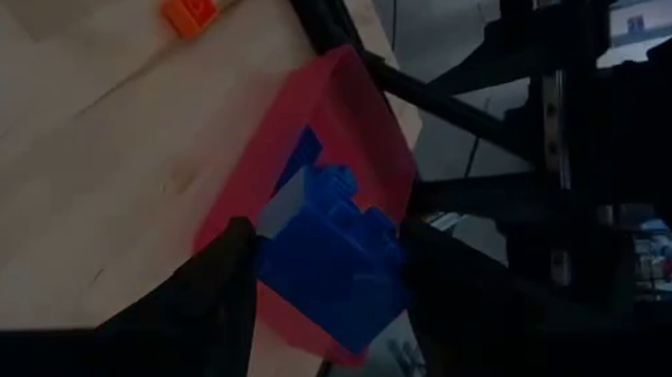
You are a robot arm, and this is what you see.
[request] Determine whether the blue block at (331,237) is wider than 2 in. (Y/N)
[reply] N
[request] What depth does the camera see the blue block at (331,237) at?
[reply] 0.091 m
